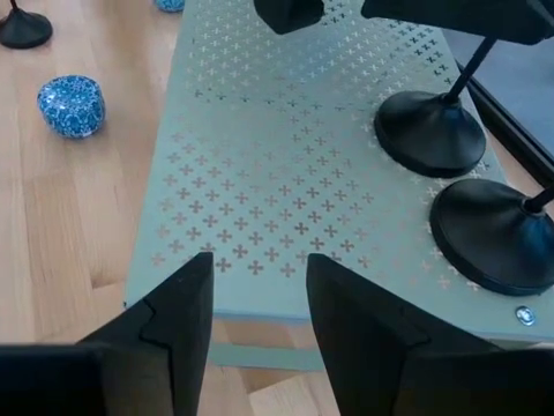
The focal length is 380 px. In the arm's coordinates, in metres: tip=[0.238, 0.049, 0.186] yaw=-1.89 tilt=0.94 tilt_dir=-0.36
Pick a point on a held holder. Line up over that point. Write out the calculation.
Held holder: at (429, 132)
Where the gripper would land: (229, 378)
Error right in the image: about 0.110 m
Error up in the image: about 0.112 m
Image right, in the arm's axes = (cos(yaw), sin(yaw)) = (cos(-1.89), sin(-1.89)) = (-0.314, -0.949)
Image up, in the arm's axes = (-sin(yaw), cos(yaw)) = (0.949, -0.314)
Move = error right * image right + error up * image up = 0.110 * (-0.314, -0.949) + 0.112 * (0.949, -0.314) = (0.072, -0.140) m
Goal = tip + move = (0.238, 0.049) + (0.072, -0.140) = (0.310, -0.091) m
Distance to move = sqrt(0.072^2 + (-0.140)^2) = 0.157 m
Lined up already (within 0.02 m)? 0.157 >= 0.02, so no
